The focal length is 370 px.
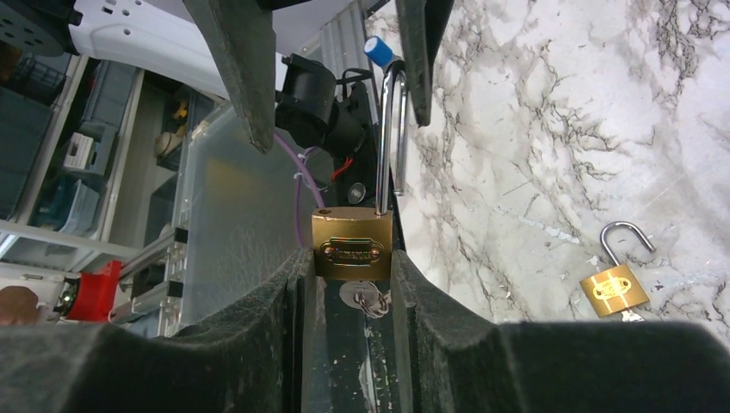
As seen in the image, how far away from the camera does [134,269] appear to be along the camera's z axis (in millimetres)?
877

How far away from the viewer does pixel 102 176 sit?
74.68 inches

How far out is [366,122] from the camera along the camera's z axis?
0.530 m

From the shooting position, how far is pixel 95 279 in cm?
87.9

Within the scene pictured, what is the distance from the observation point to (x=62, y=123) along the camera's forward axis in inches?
71.98

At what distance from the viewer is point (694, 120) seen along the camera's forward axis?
11.60 inches

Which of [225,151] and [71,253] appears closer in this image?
[225,151]

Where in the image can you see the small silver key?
(357, 292)

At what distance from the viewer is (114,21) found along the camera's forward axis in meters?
0.342

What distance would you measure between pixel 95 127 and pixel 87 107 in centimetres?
13.7

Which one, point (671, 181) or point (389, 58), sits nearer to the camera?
point (671, 181)

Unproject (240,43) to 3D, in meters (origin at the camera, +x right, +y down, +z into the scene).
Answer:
(-0.045, -0.059, 0.132)

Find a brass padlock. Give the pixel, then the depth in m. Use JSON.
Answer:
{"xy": [352, 245], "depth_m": 0.138}

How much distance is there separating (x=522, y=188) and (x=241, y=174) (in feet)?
1.752

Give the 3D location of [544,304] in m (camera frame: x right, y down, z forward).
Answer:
(0.154, 0.083, 0.323)

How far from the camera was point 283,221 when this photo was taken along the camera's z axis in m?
0.592

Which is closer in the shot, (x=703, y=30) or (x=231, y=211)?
(x=703, y=30)

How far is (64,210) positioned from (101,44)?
72.37 inches

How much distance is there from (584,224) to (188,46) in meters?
0.408
